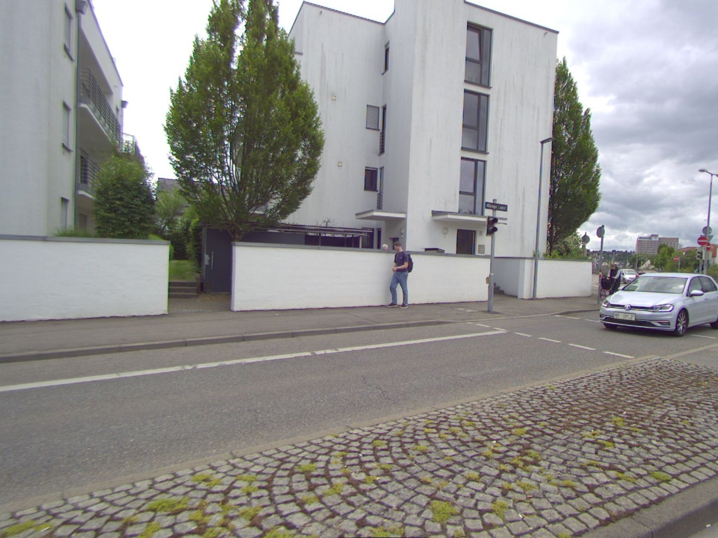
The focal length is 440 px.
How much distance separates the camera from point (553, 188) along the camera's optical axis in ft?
70.6

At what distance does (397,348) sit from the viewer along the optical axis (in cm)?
757

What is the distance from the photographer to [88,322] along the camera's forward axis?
8.62 m

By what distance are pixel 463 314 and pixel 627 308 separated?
13.4 feet

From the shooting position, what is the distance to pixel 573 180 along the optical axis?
21.0 metres

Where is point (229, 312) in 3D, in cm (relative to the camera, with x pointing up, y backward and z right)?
(-97, -1030, -295)

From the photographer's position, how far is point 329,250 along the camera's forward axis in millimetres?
12575

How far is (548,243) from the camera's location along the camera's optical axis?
23.3m

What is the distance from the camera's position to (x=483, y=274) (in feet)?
52.5

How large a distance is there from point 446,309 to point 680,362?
6.92m

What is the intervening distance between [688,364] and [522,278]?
37.7ft

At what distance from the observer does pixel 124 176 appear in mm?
12042

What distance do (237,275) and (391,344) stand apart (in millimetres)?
5100

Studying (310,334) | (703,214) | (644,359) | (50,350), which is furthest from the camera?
(703,214)

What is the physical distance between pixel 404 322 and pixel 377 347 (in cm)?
308

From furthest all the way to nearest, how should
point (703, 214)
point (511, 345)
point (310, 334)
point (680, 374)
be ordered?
1. point (703, 214)
2. point (310, 334)
3. point (511, 345)
4. point (680, 374)

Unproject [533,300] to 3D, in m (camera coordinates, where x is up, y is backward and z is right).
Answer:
(-1.10, -15.67, 6.34)

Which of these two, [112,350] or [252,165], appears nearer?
[112,350]

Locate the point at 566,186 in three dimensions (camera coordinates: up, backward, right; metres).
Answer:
(3.91, -21.15, 10.23)

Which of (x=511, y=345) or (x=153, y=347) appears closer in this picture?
(x=153, y=347)

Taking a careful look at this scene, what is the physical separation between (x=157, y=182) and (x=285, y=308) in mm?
5074

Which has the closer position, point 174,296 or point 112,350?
point 112,350

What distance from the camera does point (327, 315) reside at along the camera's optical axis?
10.5 metres
